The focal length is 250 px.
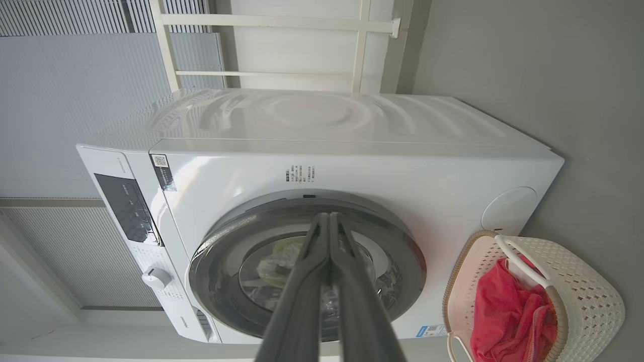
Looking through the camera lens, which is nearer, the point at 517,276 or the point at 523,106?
the point at 517,276

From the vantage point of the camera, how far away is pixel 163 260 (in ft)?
1.49

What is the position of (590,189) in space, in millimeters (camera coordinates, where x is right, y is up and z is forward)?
(425, -12, 370)

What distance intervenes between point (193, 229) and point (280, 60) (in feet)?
2.82

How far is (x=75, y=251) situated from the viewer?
1.51 meters

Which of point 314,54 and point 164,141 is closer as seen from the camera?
point 164,141

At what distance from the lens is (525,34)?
48.4 cm

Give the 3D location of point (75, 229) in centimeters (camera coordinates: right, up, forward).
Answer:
(-145.9, -28.2, 142.8)

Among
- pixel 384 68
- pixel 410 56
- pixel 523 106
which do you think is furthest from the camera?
pixel 384 68

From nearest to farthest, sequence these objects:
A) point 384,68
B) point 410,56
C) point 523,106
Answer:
point 523,106 < point 410,56 < point 384,68

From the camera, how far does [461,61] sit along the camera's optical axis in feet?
2.30

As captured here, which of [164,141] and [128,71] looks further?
[128,71]

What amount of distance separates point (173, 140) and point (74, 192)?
1464 mm

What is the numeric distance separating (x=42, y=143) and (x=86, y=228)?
0.54 m

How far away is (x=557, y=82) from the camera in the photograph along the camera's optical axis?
1.377 ft

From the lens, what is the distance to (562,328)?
0.894 feet

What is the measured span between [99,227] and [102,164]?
1.49 m

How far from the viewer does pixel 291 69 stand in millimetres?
1058

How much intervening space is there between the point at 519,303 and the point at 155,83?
1.39 metres

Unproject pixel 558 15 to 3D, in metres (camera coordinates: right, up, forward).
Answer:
(0.421, 0.295, 0.408)

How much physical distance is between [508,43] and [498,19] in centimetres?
7.9

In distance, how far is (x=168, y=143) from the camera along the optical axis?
1.195 ft

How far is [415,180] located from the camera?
0.39m
